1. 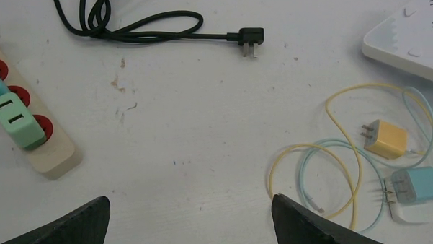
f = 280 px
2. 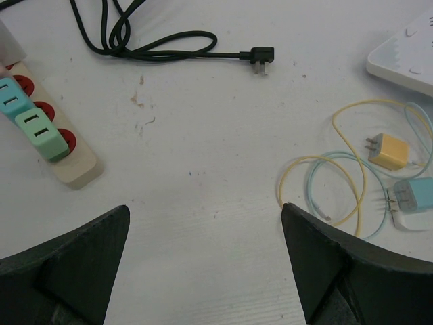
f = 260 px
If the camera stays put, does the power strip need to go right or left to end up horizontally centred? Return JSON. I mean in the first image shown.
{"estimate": "left"}
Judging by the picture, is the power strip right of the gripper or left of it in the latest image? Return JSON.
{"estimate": "right"}
